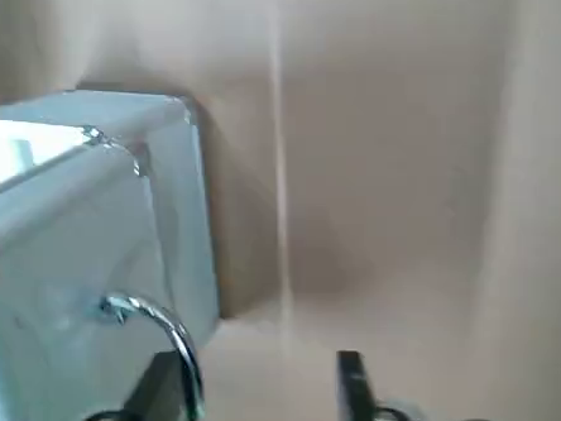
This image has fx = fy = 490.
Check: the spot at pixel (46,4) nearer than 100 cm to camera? Yes.
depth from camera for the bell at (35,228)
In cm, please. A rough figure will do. Bell not visible.
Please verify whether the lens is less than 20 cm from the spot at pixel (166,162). No.
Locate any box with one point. (72,235)
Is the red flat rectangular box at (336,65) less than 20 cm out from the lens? No red flat rectangular box in view.
